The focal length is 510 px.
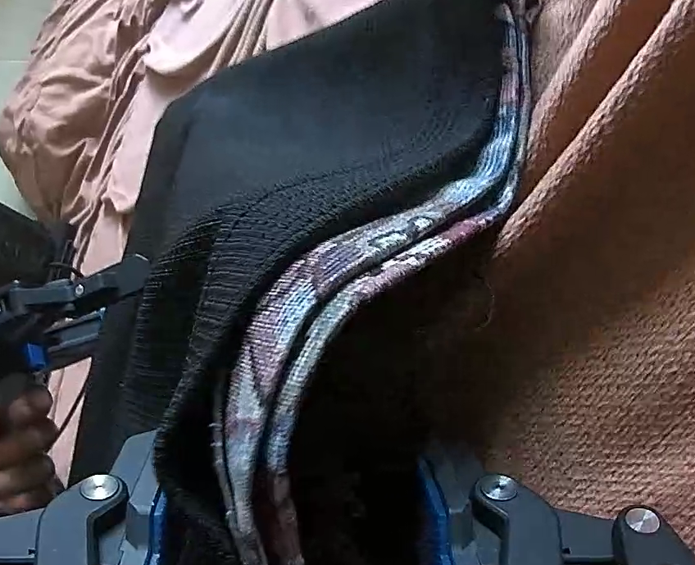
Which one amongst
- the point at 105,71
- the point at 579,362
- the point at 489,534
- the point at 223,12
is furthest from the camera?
the point at 105,71

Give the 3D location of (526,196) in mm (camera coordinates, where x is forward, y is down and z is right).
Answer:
(99, -17, 36)

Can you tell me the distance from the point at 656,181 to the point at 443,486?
7.1 cm

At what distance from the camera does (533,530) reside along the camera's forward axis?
7.0 centimetres

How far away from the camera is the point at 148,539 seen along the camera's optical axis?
0.070m

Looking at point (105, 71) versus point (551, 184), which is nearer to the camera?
point (551, 184)

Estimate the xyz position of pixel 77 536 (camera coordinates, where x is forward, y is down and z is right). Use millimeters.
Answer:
(63, 38, -39)

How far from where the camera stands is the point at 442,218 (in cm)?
9.1

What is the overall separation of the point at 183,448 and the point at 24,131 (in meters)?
0.825

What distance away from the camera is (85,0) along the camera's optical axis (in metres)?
0.744

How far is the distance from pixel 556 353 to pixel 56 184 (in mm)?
781

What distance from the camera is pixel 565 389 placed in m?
0.106

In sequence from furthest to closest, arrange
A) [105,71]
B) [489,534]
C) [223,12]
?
[105,71], [223,12], [489,534]

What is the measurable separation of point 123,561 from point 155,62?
0.486m

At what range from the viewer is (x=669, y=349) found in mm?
91

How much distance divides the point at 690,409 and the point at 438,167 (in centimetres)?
7.1

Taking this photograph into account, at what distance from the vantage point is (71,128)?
2.133 feet

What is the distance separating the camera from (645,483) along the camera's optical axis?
8.8 cm

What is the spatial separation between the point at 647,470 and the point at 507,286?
0.163ft

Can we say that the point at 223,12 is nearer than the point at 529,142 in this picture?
No

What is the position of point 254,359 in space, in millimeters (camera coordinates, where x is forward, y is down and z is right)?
(81, 12, -14)

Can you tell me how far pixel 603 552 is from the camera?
0.068 meters

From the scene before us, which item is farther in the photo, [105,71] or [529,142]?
[105,71]
